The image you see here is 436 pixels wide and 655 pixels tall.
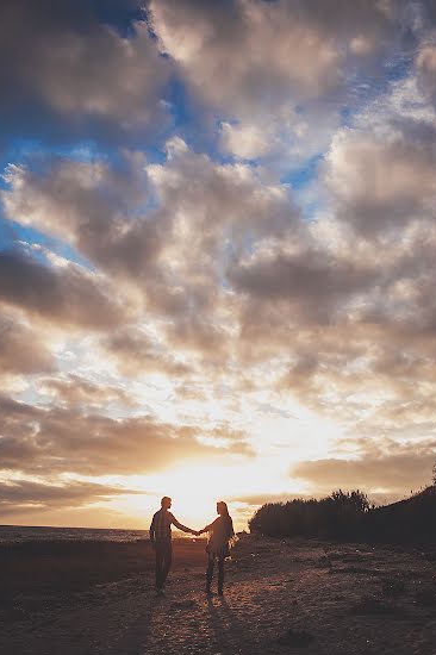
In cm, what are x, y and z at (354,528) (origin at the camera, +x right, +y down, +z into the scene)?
(773, 1144, 2775)

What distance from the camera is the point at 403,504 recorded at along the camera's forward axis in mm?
27826

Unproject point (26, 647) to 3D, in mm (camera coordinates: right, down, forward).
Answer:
(-3309, 5546, 8424)

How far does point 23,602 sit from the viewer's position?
41.0 ft

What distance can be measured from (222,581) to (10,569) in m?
10.3

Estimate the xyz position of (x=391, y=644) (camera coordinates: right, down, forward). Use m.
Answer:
(2.53, 4.65, 7.17)

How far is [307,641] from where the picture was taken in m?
7.70

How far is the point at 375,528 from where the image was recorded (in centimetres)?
2652

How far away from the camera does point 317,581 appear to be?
42.6 feet

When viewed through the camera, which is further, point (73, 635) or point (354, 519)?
point (354, 519)

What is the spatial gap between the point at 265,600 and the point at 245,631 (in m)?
2.75

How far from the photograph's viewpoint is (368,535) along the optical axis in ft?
85.2

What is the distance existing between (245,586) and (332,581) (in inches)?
98.2

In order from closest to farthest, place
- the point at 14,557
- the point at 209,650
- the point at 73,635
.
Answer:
the point at 209,650 → the point at 73,635 → the point at 14,557

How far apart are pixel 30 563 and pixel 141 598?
10.0m

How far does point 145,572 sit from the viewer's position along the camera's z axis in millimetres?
18868

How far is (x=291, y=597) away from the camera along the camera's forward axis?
36.6ft

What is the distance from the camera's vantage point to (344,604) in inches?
386

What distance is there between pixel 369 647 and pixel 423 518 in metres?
19.2

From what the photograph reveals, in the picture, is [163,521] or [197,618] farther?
[163,521]

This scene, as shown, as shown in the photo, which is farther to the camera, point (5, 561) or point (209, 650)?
point (5, 561)

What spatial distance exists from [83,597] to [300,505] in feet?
88.7

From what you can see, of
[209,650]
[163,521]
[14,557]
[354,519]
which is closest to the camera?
[209,650]
